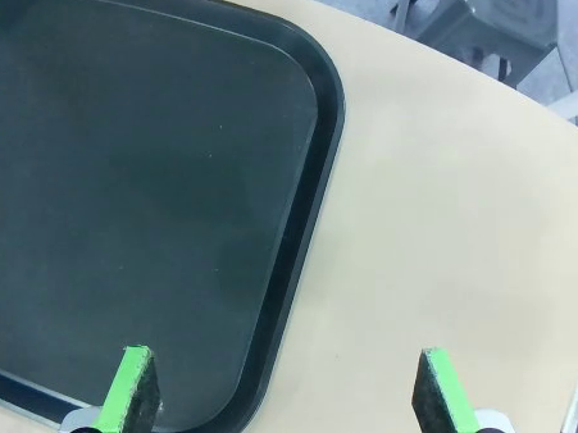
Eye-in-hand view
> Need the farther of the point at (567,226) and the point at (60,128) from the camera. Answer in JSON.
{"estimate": "point at (567,226)"}
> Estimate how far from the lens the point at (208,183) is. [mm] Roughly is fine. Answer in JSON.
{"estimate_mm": 260}
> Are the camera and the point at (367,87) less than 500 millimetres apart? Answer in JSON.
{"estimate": true}
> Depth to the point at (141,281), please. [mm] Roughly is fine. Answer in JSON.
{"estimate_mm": 249}
